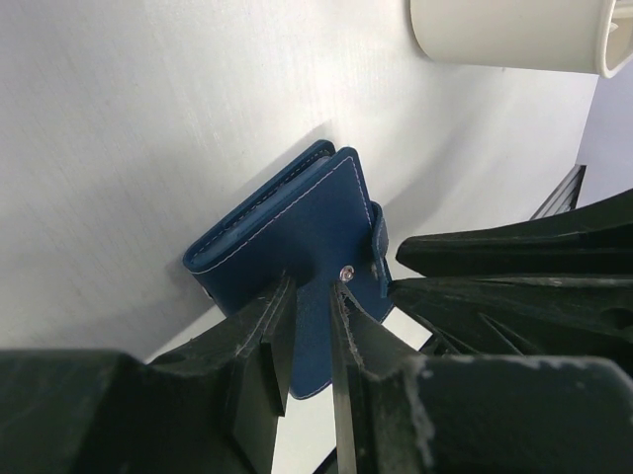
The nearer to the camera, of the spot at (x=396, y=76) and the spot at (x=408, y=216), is the spot at (x=396, y=76).
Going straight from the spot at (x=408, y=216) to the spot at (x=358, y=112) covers 8.6 cm.
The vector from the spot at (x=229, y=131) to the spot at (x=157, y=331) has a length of 7.3 cm.
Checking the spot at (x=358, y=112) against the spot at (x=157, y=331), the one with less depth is the spot at (x=157, y=331).
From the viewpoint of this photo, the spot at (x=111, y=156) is 10.3 cm away.
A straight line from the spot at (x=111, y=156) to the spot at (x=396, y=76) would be 13.0 cm long.
